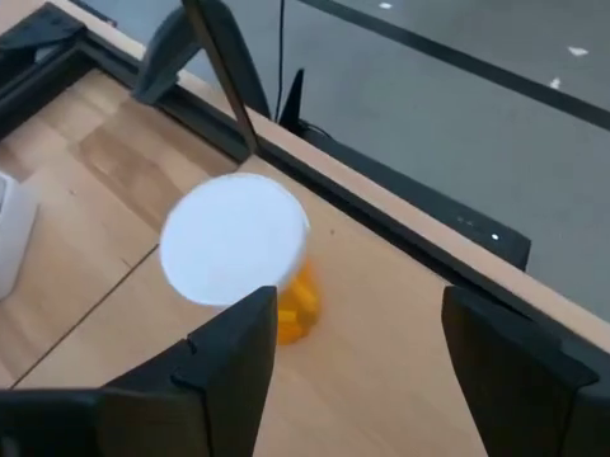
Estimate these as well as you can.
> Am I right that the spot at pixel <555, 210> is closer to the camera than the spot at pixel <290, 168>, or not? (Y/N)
N
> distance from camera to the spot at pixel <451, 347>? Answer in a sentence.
Seen from the camera, the spot at pixel <451, 347> lies at a depth of 0.100 metres.
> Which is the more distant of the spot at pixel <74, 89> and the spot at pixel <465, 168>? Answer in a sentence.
Of the spot at pixel <74, 89> and the spot at pixel <465, 168>, the one sitting further away is the spot at pixel <465, 168>.
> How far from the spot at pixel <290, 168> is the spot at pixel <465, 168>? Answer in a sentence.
Measured in 3D, the distance from the spot at pixel <465, 168> to the spot at pixel <290, 168> is 1.112 metres.
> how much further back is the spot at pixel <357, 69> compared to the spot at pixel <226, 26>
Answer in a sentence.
The camera's distance to the spot at pixel <357, 69> is greater than its distance to the spot at pixel <226, 26> by 1.167 metres.
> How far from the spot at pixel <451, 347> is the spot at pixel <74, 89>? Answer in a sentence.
The segment joining the spot at pixel <74, 89> and the spot at pixel <451, 347> has a length of 0.373 metres.
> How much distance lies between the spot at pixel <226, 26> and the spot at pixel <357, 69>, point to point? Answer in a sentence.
distance from the spot at pixel <226, 26> to the spot at pixel <357, 69> is roughly 1.266 metres
